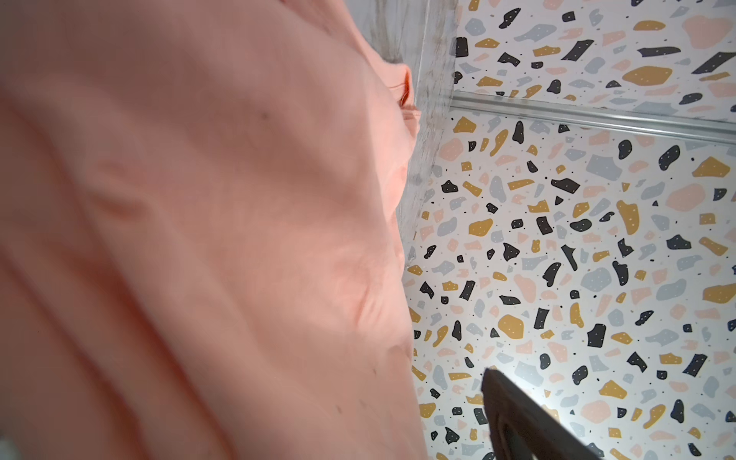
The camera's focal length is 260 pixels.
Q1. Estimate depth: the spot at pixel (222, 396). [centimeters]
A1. 6.9

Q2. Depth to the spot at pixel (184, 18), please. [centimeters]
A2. 6.1

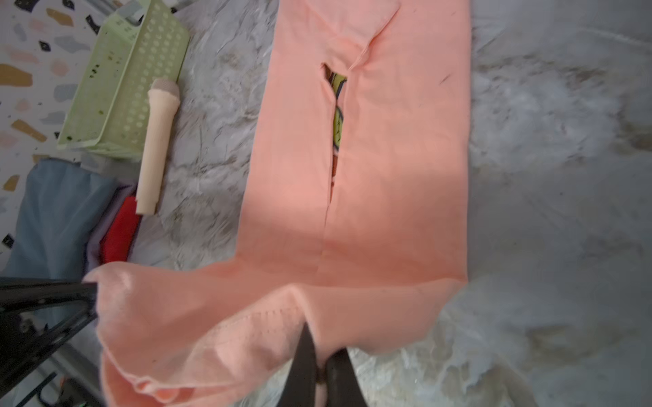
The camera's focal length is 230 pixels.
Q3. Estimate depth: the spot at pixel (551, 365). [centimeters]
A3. 15.1

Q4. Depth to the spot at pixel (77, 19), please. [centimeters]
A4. 53.8

